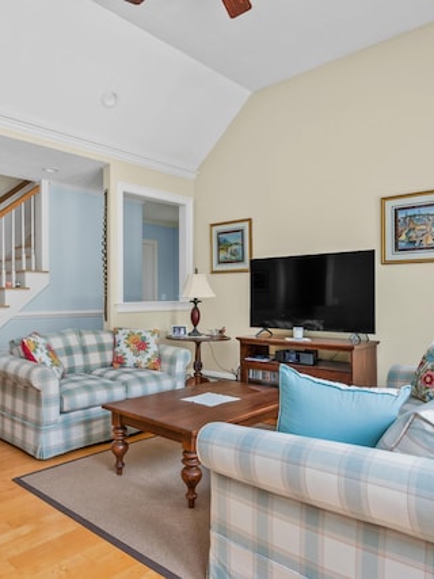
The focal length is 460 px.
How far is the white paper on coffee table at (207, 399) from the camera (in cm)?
298.4
